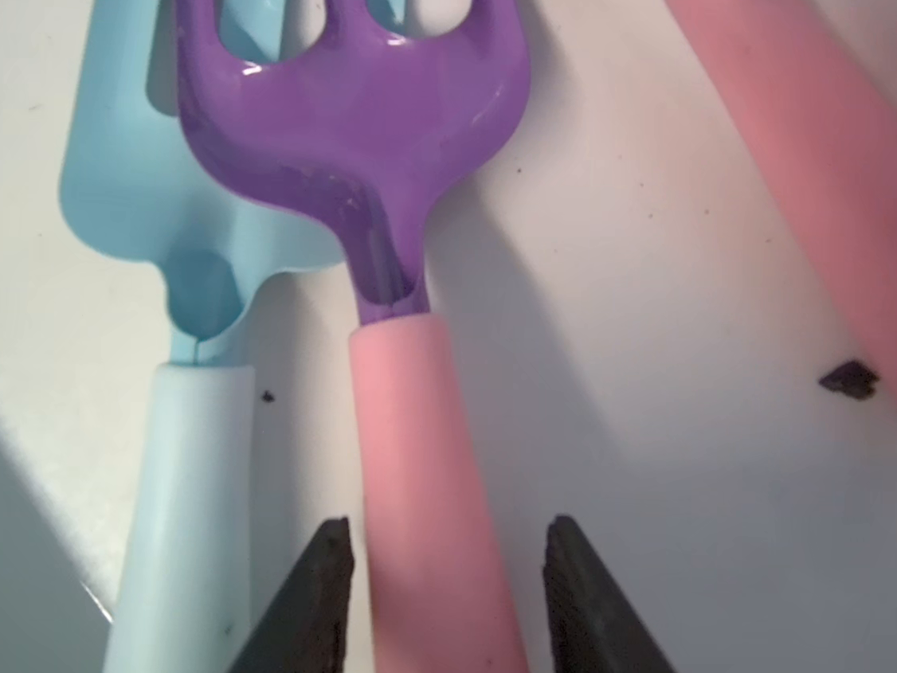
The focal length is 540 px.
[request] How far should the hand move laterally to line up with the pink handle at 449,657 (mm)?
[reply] 2 mm to the right
